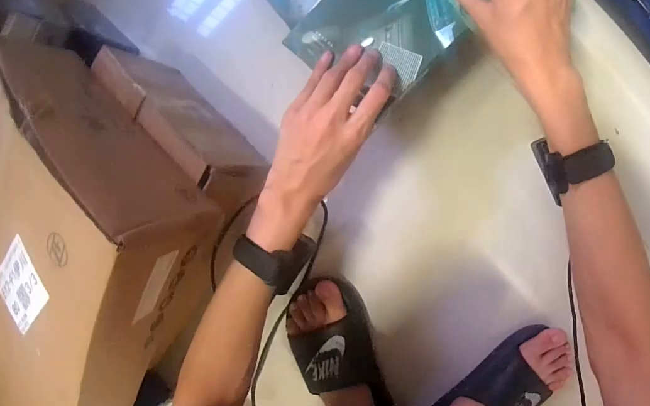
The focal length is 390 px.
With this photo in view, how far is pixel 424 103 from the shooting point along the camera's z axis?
0.501 meters

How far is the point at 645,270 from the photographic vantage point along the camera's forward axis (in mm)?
232

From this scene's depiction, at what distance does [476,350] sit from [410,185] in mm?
262

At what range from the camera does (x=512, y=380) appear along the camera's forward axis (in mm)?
460

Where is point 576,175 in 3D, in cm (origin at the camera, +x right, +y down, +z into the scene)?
(19.8, -2.6, 26.2)

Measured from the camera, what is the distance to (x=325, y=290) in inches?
20.27

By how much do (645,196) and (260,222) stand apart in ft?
1.770

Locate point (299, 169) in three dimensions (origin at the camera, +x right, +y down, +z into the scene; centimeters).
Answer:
(-2.5, -3.1, 36.3)

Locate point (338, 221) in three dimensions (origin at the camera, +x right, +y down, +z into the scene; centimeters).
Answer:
(1.9, 2.6, 54.2)

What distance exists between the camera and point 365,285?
0.537 m

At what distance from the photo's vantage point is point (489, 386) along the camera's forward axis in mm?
479

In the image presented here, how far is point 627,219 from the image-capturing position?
0.809 feet

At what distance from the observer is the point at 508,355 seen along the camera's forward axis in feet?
1.589

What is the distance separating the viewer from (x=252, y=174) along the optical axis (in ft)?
1.579

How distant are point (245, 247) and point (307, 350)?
0.220m
